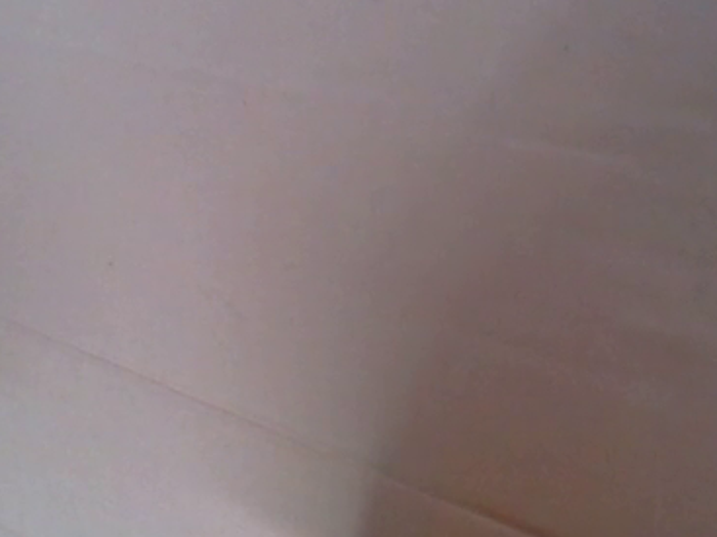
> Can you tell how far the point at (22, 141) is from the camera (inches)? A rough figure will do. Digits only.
4
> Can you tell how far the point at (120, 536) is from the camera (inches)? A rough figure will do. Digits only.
5
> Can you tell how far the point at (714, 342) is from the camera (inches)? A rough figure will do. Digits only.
3
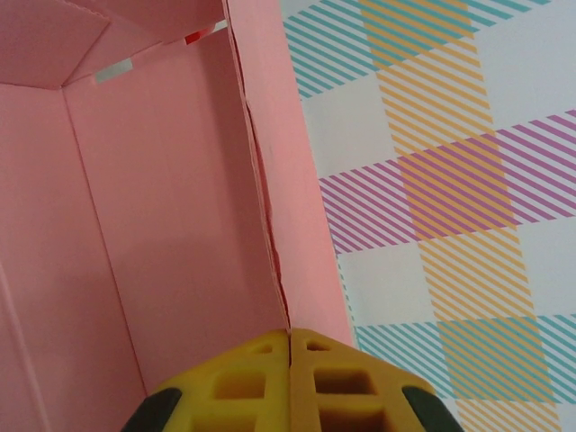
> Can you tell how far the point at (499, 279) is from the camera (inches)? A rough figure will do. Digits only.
13
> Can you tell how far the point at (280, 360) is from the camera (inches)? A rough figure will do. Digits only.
3
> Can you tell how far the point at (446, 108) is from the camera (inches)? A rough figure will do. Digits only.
13
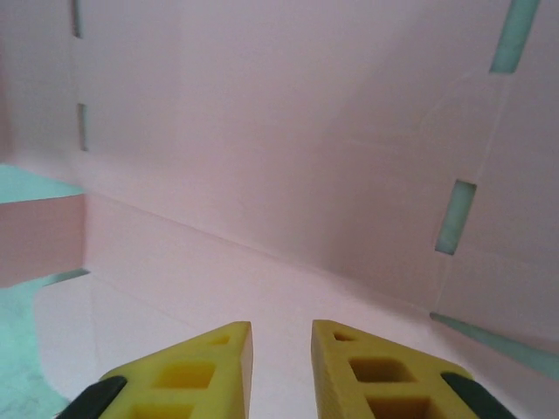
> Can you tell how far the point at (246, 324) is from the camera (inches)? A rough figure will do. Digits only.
3
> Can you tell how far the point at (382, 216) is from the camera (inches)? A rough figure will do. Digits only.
4
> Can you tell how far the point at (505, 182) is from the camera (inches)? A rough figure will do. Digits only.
3
